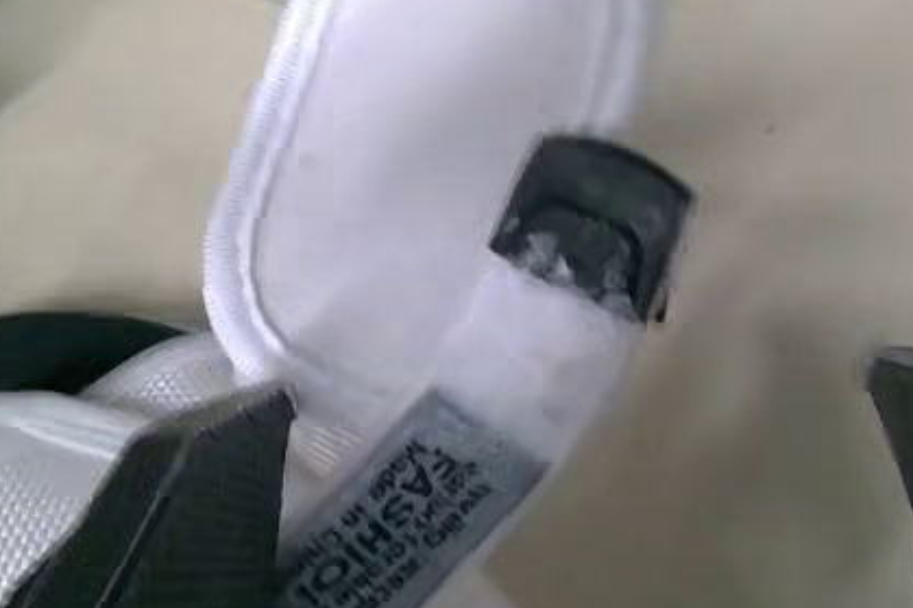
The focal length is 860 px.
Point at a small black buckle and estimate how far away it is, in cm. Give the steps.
Position in the image: (595, 227)
Edges: (517, 181), (672, 256)
Apparent size = √((672 − 517)² + (256 − 181)²) = 172 px
Real size ≈ 1.8 cm
Depth = focal length × real size ÷ apparent size = 860 × 1.8 ÷ 172 = 9.0 cm
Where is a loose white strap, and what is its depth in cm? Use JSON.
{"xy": [548, 354], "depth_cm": 8.6}
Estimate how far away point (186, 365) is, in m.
0.121
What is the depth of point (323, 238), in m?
0.124
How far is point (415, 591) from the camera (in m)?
0.084
